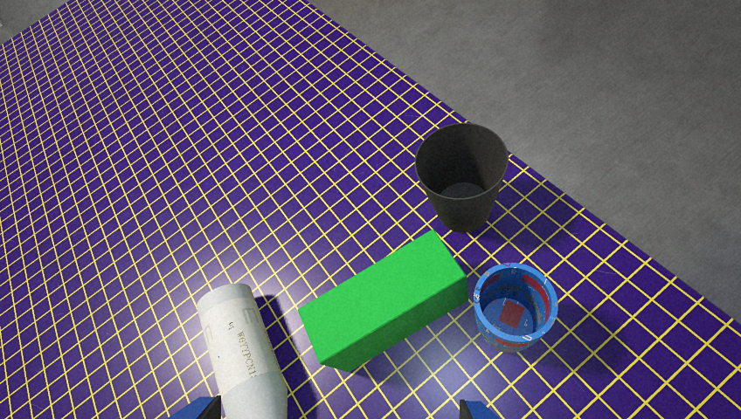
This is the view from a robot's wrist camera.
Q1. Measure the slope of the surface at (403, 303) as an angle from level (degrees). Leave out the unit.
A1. 0

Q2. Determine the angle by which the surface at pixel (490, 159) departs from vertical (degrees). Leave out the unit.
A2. 7

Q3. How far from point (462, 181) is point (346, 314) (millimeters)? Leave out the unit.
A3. 168

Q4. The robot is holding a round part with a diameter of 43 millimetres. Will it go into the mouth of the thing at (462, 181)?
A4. yes

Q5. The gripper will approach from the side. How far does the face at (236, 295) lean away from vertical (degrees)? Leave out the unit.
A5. 41

